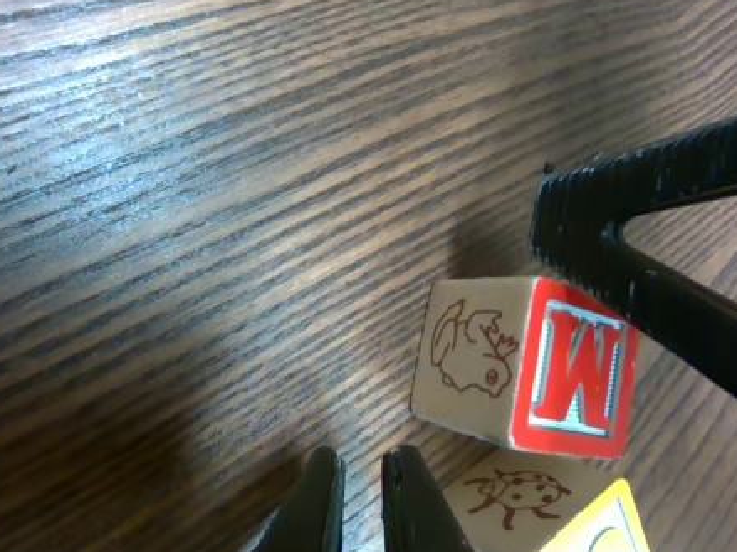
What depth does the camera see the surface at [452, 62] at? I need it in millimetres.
127 mm.

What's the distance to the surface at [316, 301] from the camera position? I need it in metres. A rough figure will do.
0.11 m.

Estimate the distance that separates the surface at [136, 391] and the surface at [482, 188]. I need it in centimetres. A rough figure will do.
9 cm.

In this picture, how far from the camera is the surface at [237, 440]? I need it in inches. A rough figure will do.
4 in.

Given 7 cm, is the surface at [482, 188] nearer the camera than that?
No.

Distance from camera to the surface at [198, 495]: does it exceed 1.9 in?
Yes.

